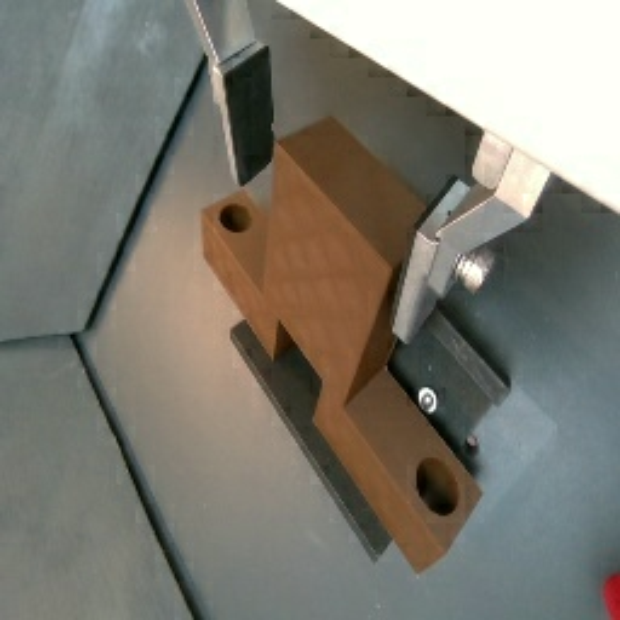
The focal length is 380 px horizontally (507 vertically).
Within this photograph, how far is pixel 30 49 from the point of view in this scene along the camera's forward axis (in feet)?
0.900

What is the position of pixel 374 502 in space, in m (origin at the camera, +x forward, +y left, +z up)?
(0.178, -0.034, -0.069)

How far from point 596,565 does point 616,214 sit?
0.382 feet

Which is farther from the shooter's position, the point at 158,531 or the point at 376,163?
the point at 158,531

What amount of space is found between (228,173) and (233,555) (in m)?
0.203

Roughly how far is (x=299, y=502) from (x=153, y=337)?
15.7 centimetres

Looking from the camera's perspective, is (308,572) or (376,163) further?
(308,572)

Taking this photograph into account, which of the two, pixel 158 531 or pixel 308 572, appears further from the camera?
pixel 158 531

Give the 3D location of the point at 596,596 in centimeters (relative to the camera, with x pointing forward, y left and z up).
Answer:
(16.4, -12.8, -9.4)

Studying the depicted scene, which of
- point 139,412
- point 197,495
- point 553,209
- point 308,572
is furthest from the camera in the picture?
point 139,412

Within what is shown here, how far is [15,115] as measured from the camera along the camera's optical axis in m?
0.286

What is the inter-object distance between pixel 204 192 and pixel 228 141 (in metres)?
0.143

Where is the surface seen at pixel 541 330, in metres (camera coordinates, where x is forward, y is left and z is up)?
(0.178, -0.113, -0.008)

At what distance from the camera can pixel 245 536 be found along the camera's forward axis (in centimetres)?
25.5

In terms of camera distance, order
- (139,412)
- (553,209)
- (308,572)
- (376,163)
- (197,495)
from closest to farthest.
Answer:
(376,163)
(553,209)
(308,572)
(197,495)
(139,412)

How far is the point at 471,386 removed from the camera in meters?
0.186

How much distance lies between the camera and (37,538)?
279 mm

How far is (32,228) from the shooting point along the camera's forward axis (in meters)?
0.312

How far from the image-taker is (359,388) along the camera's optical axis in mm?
175

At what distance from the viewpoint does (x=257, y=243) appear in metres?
0.214

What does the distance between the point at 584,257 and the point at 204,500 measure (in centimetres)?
25.6

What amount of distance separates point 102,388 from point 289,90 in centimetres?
25.2

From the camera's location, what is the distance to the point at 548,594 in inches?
6.78
